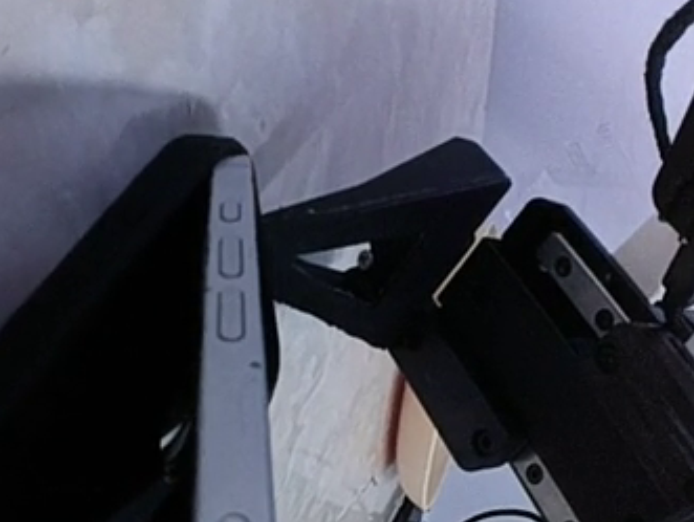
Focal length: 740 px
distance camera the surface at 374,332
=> 21.6 cm
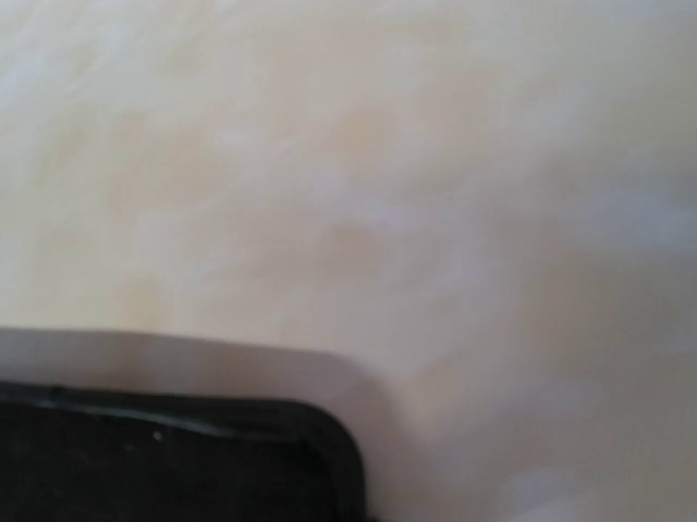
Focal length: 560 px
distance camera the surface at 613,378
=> 8.6 cm
